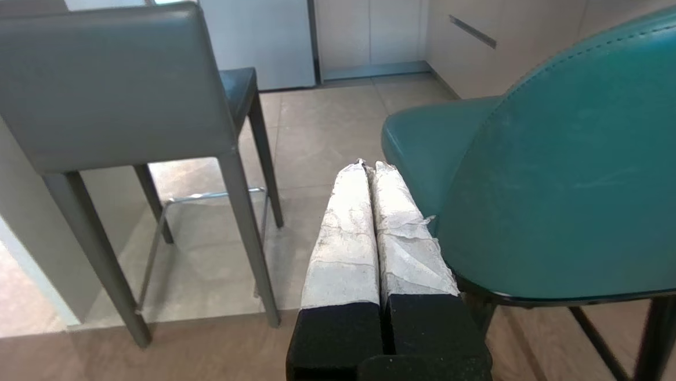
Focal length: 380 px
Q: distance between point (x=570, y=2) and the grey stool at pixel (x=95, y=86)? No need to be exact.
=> 46 in
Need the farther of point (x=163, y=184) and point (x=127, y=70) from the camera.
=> point (x=163, y=184)
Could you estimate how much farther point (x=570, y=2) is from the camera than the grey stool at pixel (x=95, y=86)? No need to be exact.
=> 17 in
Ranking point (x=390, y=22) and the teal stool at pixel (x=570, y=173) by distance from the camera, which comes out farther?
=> point (x=390, y=22)
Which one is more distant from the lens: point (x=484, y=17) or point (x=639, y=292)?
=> point (x=484, y=17)
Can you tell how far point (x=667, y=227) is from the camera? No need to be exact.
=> 12 in
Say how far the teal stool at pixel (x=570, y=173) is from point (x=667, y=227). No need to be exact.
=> 4 in
